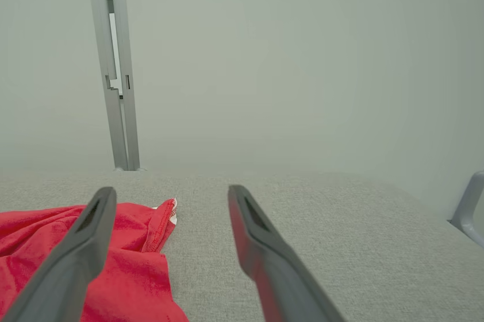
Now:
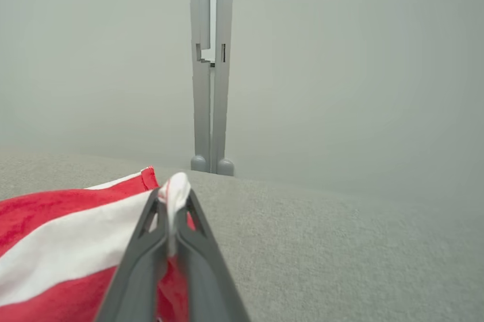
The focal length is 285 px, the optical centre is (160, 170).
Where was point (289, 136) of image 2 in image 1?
[186, 142]
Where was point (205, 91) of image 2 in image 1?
[116, 112]
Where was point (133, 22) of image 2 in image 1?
[49, 58]
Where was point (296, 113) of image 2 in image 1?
[188, 124]
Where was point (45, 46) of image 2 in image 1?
out of view
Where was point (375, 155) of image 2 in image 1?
[245, 149]
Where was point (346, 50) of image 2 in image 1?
[213, 76]
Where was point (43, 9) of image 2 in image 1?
out of view
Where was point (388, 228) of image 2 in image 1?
[243, 181]
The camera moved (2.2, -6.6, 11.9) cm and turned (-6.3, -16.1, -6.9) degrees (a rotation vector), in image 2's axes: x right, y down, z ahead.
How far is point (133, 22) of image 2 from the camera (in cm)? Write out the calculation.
In image 1: (49, 58)
Lens distortion: small
Without the rotation = (49, 58) rotated by (6.3, 16.1, 6.9) degrees = (146, 20)
Parallax in x = 146 - 133 = 13 px
Pixels from centre = 146 - 160 = -14 px
Depth = (focal length * move right - pixels from centre * move ahead) / parallax = (285 * 2.2 - (-14) * 11.9) / 13 = (627 - (-166.6)) / 13 = 793.6 / 13 = 61.0 cm
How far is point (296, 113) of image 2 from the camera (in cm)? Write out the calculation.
In image 1: (188, 124)
Lens distortion: small
Without the rotation = (188, 124) rotated by (6.3, 16.1, 6.9) degrees = (283, 96)
Parallax in y = 96 - 113 = -17 px
Pixels from centre = 96 - 170 = -74 px
Depth = (focal length * move down - pixels from centre * move ahead) / parallax = (285 * (-6.6) - (-74) * 11.9) / (-17) = (-1881 - (-880.6)) / (-17) = -1000.4 / (-17) = 58.8 cm
